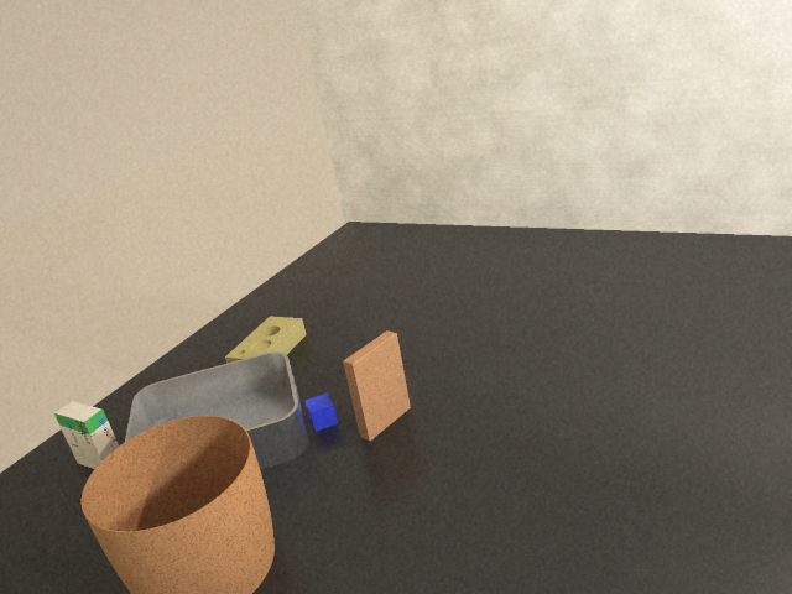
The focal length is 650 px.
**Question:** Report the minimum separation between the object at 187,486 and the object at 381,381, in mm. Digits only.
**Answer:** 140

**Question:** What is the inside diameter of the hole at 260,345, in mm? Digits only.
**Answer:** 29

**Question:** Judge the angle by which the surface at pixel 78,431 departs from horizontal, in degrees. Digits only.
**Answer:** 90

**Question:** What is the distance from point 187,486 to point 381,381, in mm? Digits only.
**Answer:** 230

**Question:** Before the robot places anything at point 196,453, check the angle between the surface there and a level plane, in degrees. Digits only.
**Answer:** 88

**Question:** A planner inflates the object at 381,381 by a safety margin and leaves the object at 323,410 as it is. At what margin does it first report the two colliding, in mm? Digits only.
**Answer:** 43

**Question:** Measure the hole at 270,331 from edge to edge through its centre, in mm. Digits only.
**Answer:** 29

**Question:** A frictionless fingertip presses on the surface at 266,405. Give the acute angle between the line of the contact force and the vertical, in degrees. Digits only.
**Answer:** 0

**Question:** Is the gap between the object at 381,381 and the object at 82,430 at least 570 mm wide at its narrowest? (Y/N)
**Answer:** N.

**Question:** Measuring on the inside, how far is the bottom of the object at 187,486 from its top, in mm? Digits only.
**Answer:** 118

